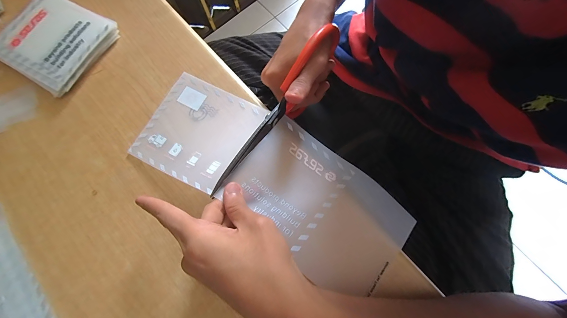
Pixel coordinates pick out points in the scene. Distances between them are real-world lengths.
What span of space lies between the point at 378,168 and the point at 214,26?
1155 mm

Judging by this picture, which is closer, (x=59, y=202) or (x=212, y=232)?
(x=212, y=232)

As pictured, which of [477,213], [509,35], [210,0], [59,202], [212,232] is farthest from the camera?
[210,0]

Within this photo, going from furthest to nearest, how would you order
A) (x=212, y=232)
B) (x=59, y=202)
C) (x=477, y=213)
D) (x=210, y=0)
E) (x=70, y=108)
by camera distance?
(x=210, y=0)
(x=477, y=213)
(x=70, y=108)
(x=59, y=202)
(x=212, y=232)

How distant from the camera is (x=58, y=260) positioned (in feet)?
0.802

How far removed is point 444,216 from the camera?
40.2 cm

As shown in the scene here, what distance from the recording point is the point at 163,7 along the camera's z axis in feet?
1.051

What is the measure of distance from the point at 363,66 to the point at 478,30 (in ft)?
0.645

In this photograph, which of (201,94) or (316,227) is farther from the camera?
(201,94)

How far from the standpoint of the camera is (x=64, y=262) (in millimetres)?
244

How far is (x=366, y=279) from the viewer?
22.3 cm

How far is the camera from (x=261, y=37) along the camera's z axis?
51.0 centimetres

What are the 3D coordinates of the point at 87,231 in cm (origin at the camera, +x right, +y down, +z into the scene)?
(-19.4, 7.2, 25.2)

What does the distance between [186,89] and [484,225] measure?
0.470 metres

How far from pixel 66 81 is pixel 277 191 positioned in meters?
0.267

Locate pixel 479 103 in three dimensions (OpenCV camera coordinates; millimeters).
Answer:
(185, -53, 241)

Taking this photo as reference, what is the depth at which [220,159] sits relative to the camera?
25.3 cm

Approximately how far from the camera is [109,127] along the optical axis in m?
0.280

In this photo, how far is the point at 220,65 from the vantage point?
296 millimetres

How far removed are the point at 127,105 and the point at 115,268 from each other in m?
0.171

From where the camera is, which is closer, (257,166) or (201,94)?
(257,166)

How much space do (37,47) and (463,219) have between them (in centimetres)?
61.3

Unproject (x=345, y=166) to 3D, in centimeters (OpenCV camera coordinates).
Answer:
(6.2, 0.8, 25.7)
